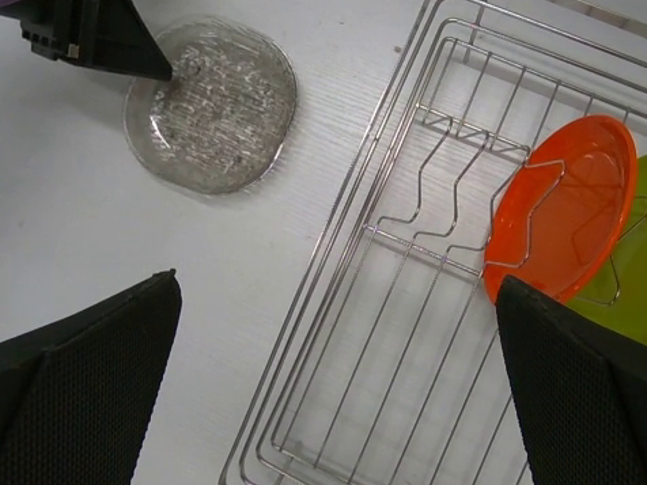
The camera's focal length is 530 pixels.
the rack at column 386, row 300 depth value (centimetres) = 45
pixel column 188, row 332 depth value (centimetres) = 48
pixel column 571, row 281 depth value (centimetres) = 31
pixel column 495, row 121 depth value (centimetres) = 44
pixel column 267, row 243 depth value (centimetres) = 47
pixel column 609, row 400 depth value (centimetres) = 8
